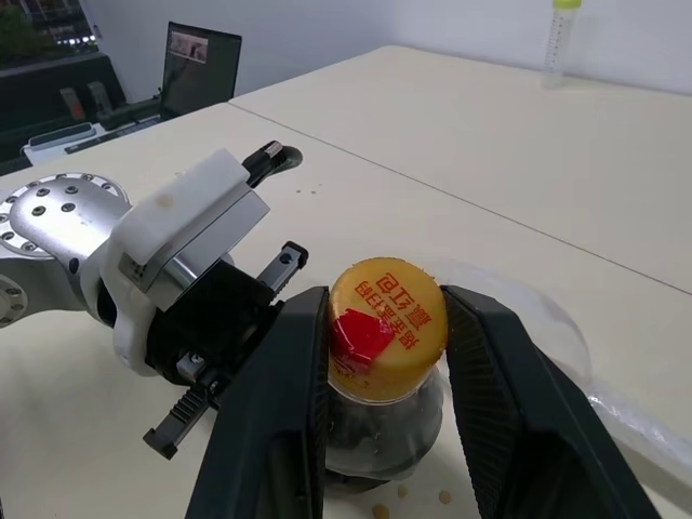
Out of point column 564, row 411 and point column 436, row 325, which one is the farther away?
Point column 436, row 325
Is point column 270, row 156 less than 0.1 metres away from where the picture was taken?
No
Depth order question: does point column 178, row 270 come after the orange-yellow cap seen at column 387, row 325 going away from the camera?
Yes
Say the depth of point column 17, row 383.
0.268 metres
